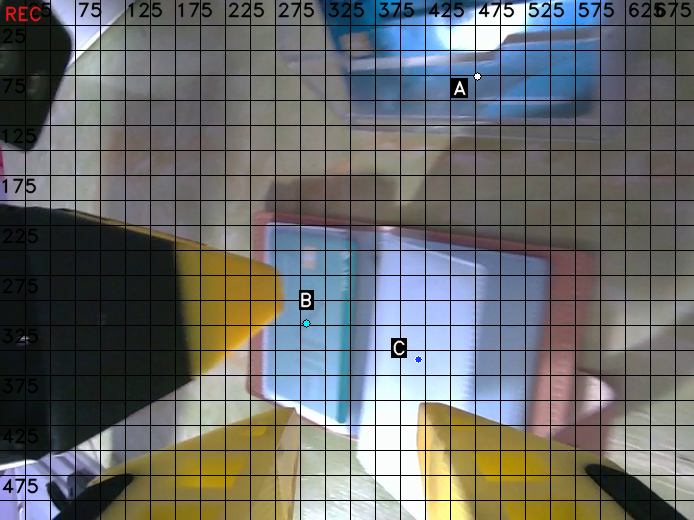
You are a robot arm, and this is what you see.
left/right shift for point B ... Left 2 cm.
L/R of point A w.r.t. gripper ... Right.
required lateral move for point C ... Right.
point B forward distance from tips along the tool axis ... 10 cm.
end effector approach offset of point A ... 8 cm.
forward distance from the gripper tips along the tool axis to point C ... 5 cm.
